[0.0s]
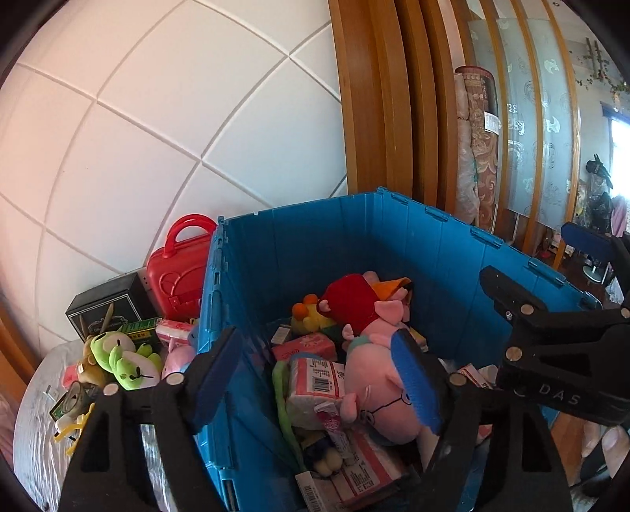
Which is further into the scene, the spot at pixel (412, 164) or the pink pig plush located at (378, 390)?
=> the spot at pixel (412, 164)
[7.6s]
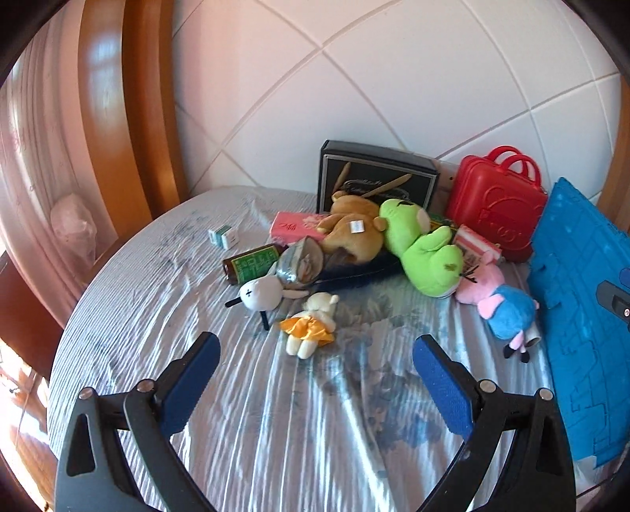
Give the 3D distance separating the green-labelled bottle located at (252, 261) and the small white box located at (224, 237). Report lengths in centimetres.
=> 11.5 cm
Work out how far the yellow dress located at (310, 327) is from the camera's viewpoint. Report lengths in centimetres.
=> 32.8 cm
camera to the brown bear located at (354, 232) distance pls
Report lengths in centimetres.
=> 38.4 cm
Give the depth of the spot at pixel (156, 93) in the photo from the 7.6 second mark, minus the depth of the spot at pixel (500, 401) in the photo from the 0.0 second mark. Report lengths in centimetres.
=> 35.9 cm
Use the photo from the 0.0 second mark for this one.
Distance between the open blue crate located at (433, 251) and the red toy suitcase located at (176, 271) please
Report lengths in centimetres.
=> 56.0 cm
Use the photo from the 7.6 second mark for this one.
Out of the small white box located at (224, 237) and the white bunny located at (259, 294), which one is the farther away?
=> the small white box
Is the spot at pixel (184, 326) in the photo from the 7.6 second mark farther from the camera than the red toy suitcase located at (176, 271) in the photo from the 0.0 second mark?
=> no
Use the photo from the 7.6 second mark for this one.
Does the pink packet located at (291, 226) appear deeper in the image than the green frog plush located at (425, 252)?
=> yes
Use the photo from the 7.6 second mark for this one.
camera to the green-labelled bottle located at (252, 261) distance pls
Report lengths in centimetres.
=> 40.4 cm
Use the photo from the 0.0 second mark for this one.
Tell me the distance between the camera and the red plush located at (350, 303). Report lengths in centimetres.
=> 42.7 cm
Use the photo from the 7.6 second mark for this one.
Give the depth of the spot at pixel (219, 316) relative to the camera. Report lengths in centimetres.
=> 36.8 cm
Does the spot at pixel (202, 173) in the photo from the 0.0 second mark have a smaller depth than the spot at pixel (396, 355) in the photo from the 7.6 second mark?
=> no
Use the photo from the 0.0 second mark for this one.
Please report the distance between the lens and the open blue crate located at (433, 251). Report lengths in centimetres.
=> 41.9 cm
